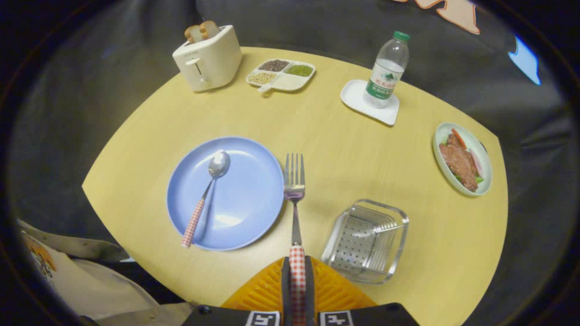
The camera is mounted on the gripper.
Okay, the white toaster near (207, 58) versus the blue plate near (248, 199): which one's closer to the camera?
=> blue plate
Checking: how far is the spoon near (219, 164) from the blue plate near (248, 199), in cm?
=> 9.3
For this image, determine the depth of the spoon near (219, 164). (in cm)
=> 32.9
I want to know how far the spot at (256, 178) is from the camera. (in cm)
=> 31.5
How far does the camera sit from the spot at (164, 63), in cm?
=> 62.7
Distance of the spot at (420, 108) from the lens, in cm?
=> 40.0
The spot at (353, 192) — depth, in cm?
=> 30.2
What is the distance between the camera and the spot at (386, 51), in cm?
=> 27.0
